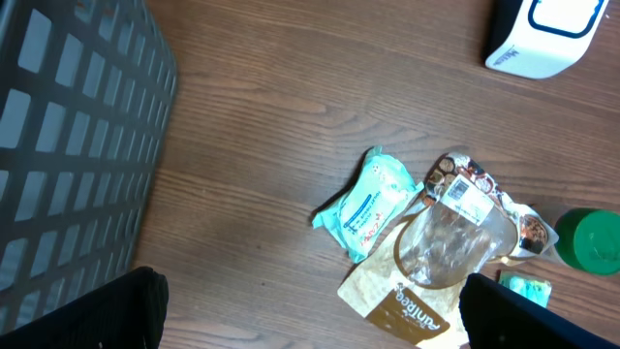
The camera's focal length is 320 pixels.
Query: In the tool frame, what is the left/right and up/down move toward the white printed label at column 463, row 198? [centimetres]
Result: To line the gripper up with the white printed label at column 463, row 198 in its own frame, it should move 17.2 cm right and 10.7 cm down.
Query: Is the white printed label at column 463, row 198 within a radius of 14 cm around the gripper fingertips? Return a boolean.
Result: false
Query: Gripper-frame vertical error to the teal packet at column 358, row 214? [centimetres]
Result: The TCP, moving up or down in gripper coordinates to center on the teal packet at column 358, row 214, needs to go 12.3 cm down.
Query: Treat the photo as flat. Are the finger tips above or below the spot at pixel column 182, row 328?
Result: In the photo, the finger tips are above the spot at pixel column 182, row 328.
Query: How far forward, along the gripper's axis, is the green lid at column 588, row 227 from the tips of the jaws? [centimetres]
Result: The forward distance from the fingertips along the gripper's axis to the green lid at column 588, row 227 is 18.9 cm.
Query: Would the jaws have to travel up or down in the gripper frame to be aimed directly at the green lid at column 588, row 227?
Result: To aim directly at the green lid at column 588, row 227, the end effector must shift, in its own frame, down.
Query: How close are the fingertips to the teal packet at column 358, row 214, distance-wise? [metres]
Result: The distance from the fingertips to the teal packet at column 358, row 214 is 0.263 m.
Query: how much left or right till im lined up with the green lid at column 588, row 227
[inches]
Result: I need to move sideways to line up with the green lid at column 588, row 227, and the move is 11.0 in right.
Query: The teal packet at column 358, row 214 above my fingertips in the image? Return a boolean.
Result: True.
